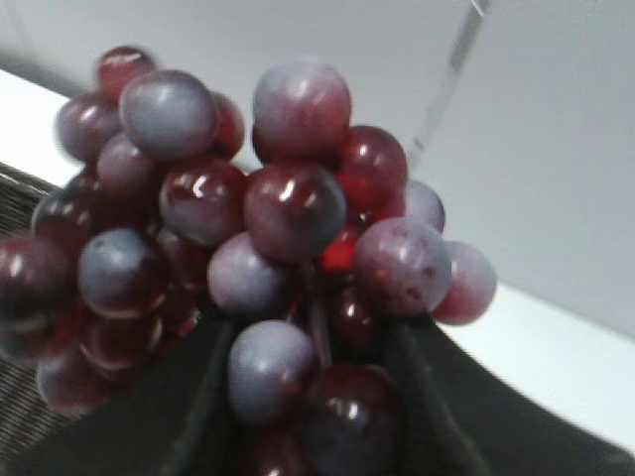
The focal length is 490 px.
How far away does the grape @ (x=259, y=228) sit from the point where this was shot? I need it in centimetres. 9.5 centimetres
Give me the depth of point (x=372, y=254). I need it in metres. 0.097 metres
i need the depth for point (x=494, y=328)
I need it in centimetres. 41.3 centimetres
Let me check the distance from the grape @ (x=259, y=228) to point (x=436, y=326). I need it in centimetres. 3.9 centimetres
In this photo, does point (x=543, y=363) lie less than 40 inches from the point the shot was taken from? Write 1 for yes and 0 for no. 1
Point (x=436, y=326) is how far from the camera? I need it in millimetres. 94 millimetres
